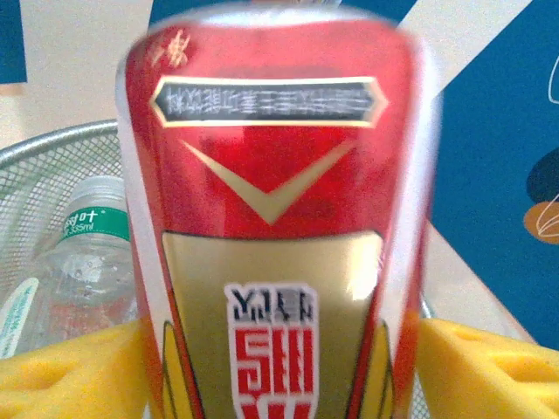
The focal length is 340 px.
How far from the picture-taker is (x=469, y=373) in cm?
6.5

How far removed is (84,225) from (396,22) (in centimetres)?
49.8

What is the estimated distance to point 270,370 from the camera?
0.07 meters

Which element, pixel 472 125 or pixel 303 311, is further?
pixel 472 125

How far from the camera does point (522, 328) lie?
1.694 ft

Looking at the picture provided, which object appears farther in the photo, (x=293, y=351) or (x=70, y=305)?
(x=70, y=305)

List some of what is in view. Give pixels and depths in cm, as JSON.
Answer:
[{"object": "red bottle", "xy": [275, 217], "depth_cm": 6.7}, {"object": "green-labelled bottle", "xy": [86, 244], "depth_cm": 15.5}]

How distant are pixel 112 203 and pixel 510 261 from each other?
0.54m

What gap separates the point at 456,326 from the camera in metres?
0.08

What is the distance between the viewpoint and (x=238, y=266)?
0.219 ft

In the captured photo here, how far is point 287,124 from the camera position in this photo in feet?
0.23

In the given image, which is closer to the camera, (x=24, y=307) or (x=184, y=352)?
(x=184, y=352)

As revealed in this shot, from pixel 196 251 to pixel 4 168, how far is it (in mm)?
133

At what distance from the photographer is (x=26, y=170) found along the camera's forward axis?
6.11 inches

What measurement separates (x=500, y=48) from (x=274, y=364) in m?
0.50

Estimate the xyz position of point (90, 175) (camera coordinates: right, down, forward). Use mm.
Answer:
(-101, -18, 182)

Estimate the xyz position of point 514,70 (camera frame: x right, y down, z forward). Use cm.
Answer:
(28.9, -17.1, 41.9)

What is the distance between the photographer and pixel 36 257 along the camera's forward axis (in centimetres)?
18.0
